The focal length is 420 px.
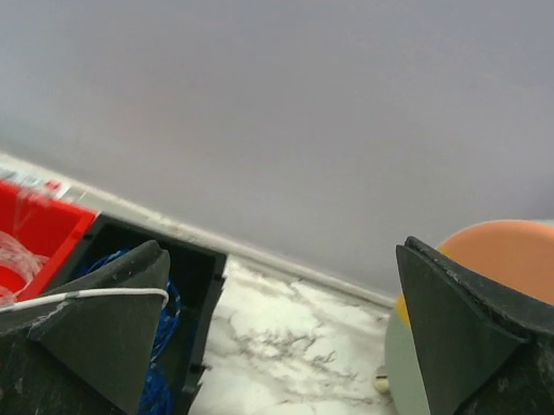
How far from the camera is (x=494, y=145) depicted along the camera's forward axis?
432 mm

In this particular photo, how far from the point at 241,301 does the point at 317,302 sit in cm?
9.6

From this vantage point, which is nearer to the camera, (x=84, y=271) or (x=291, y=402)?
(x=84, y=271)

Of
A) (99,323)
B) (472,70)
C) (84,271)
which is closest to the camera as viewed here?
(99,323)

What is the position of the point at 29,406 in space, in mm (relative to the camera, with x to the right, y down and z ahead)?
(-43, 35, 76)

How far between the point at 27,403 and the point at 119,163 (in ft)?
1.505

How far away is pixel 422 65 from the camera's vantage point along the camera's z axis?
39.8cm

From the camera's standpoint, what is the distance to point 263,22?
0.395 metres

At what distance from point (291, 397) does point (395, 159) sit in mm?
265

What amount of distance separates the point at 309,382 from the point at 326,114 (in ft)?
0.889

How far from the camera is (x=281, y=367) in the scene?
1.358ft

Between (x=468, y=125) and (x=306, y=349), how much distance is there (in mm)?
289

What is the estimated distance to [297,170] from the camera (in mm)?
477

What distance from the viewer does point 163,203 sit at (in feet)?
1.726

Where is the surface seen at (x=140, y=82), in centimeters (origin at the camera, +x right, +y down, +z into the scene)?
(-14.4, -13.2, 44.4)

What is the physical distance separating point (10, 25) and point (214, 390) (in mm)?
411

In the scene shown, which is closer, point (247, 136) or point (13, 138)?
point (247, 136)

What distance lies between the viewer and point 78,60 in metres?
0.439

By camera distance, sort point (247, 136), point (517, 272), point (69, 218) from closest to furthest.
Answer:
point (517, 272) → point (69, 218) → point (247, 136)

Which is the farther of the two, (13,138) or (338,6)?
(13,138)

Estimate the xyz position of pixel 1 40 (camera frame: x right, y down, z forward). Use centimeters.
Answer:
(-28.5, -17.3, 43.8)

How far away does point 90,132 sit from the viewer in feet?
1.591

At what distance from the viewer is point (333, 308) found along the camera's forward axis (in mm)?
502
